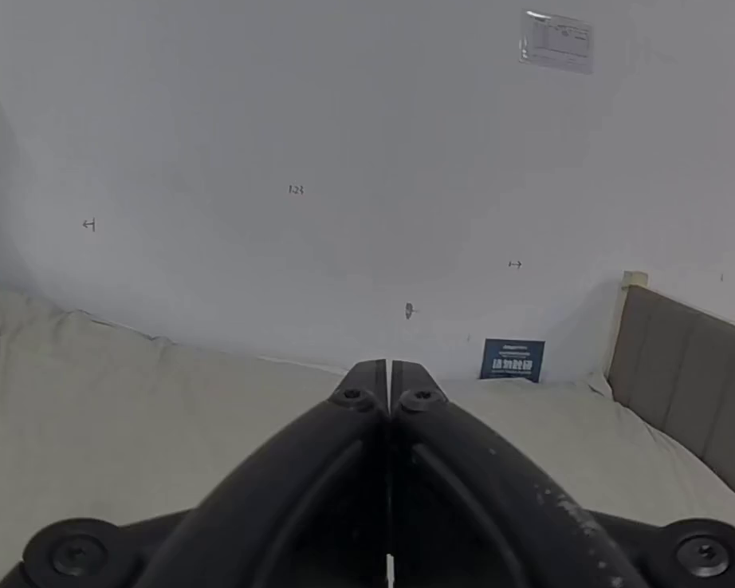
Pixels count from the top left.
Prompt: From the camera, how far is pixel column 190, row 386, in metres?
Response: 0.974 m.

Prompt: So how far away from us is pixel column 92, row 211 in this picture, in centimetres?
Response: Maybe 121.1 cm.

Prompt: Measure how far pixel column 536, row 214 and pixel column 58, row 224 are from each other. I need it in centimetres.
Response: approx 144.6 cm

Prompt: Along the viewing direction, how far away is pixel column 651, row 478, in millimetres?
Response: About 710 mm from the camera.

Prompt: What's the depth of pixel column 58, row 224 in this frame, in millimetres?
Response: About 1227 mm from the camera.

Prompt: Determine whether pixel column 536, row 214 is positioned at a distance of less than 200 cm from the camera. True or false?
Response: true

